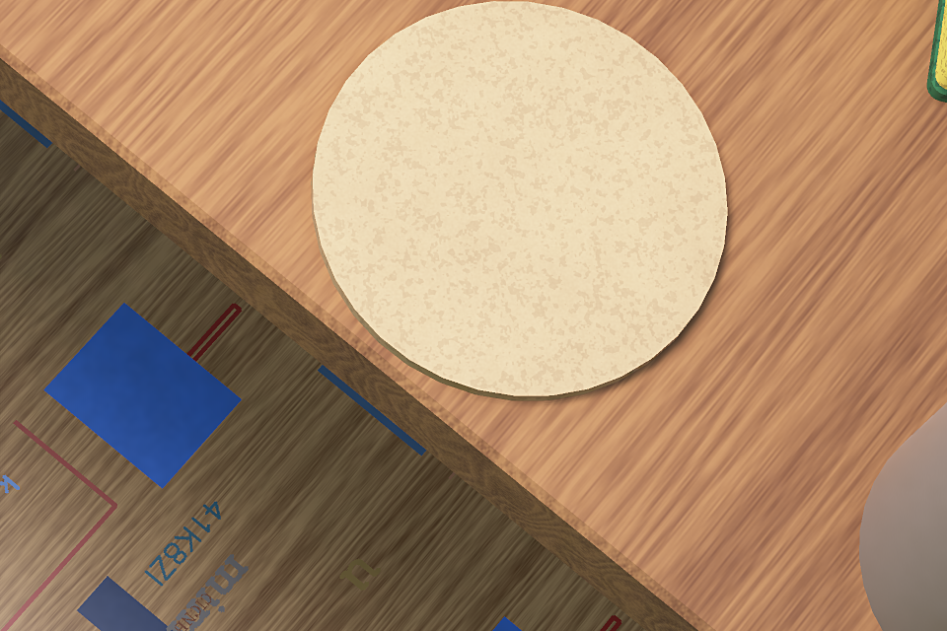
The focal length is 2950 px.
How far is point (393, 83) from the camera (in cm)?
67.8
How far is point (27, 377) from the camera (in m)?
1.39
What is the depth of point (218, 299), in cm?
141.6
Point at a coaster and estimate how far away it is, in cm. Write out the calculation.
Pixel: (518, 200)
Edge pixels: (333, 101), (703, 300)
Size in the image = √((703 - 333)² + (300 - 101)²) = 420 px
True size ≈ 9.6 cm
Depth = focal length · true size / size in the image = 2950 · 9.6 / 420 = 67.4 cm
